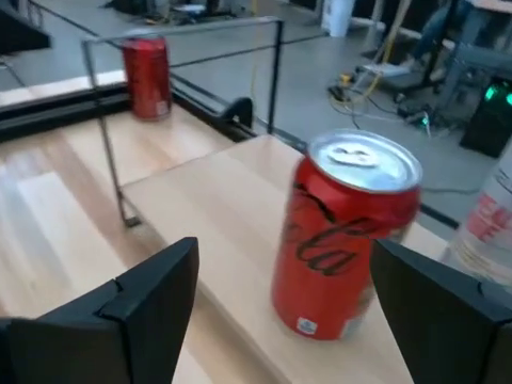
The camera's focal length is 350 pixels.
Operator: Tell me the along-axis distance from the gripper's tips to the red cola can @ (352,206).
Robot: Only counting the approach direction, the red cola can @ (352,206) is forward of the fingertip plane by 48mm.
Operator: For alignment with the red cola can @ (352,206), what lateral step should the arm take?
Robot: Taken left-right from the claw, the red cola can @ (352,206) is located 34mm right.
